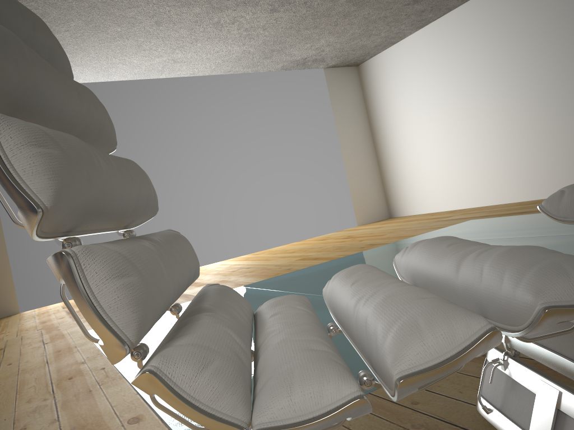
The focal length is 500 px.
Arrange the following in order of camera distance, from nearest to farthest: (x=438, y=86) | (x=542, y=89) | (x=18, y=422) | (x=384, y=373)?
(x=384, y=373), (x=18, y=422), (x=542, y=89), (x=438, y=86)

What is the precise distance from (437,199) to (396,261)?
612 cm

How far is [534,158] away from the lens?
5.52 m

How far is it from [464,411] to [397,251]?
280 centimetres

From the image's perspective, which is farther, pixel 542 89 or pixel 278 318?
pixel 542 89

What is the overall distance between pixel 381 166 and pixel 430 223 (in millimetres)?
2373

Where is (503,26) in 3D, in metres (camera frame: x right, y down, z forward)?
(2.42, -1.95, 5.57)

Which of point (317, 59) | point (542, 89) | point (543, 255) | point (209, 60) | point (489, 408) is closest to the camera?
point (543, 255)

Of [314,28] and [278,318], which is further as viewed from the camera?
[314,28]

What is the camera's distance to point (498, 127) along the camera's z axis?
5.85 meters

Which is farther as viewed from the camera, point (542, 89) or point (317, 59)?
point (317, 59)

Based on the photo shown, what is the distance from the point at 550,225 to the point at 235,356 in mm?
3463

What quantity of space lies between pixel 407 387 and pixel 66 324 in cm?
371

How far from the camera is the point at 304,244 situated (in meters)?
6.20

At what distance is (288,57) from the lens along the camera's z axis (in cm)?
662

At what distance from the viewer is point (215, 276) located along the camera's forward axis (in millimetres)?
4801

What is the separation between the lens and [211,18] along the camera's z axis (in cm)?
480

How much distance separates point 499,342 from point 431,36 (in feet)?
21.6

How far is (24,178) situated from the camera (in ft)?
1.61

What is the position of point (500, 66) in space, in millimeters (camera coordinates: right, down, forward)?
(2443, -1530, 5677)

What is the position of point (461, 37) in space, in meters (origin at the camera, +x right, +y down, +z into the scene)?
(2.13, -1.99, 6.07)

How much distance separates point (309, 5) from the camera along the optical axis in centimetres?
500

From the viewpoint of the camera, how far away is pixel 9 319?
489 centimetres
